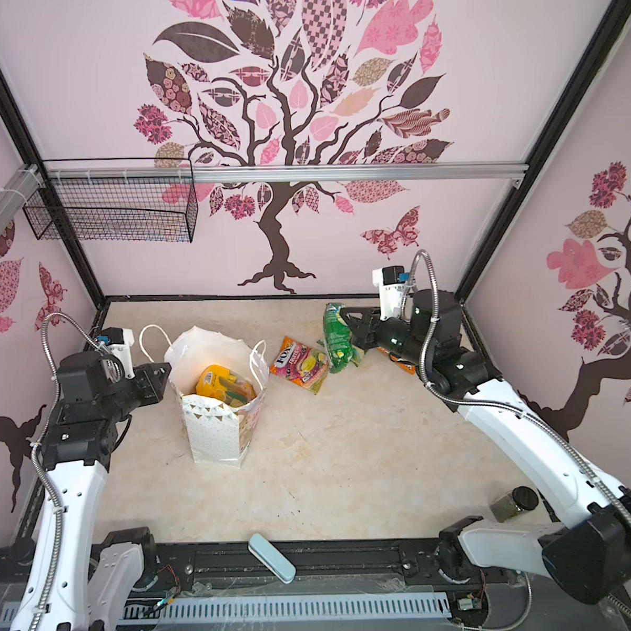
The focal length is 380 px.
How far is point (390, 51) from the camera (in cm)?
76.8
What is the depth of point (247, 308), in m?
1.214
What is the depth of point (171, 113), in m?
0.841
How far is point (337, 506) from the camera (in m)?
0.833
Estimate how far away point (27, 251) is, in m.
0.840
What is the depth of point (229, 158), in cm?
93.1
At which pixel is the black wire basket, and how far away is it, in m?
(155, 198), 0.968 m
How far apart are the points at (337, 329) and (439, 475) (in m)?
0.445
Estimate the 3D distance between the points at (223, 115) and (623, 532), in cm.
94.9
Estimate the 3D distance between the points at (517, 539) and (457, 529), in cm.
14.4
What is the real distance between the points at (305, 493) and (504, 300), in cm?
79.6
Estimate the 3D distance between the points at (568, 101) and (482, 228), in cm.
35.7
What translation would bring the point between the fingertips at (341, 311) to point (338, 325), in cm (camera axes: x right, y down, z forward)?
-0.5, 2.9, -0.1
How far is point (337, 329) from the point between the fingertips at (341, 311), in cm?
3.8
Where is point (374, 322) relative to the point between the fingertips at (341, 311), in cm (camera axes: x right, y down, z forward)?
3.6, 2.4, -9.8
